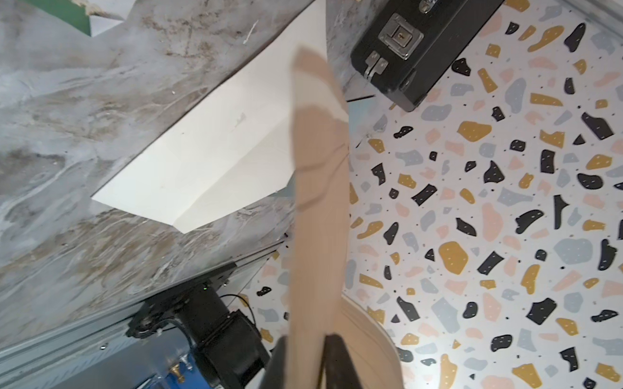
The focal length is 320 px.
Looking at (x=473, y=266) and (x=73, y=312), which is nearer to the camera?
(x=73, y=312)

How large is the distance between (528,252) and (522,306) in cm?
10.3

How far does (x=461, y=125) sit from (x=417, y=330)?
1.384 ft

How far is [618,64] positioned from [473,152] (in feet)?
0.909

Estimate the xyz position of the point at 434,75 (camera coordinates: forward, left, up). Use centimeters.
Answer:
(43.1, -17.0, 15.4)

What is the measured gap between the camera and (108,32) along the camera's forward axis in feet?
0.480

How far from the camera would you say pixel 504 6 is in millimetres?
601

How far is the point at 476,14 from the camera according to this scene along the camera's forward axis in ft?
1.177

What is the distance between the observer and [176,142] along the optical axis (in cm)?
23.6

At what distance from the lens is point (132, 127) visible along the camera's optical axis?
198 millimetres

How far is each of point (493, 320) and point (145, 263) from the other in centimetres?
66.2

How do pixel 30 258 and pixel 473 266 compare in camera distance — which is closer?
pixel 30 258

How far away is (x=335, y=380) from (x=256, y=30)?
205mm

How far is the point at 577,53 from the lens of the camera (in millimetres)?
576

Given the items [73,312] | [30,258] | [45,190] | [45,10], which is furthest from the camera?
[73,312]

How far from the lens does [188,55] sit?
7.43 inches

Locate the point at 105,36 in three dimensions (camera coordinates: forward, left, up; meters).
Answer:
(0.147, 0.097, 0.070)

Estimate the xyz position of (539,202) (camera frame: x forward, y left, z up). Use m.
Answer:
(0.623, -0.445, -0.012)

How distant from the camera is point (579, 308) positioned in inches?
24.62

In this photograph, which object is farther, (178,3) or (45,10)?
(178,3)

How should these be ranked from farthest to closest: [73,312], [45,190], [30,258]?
[73,312], [30,258], [45,190]

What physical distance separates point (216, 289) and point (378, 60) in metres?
0.459

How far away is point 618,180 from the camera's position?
58.2cm
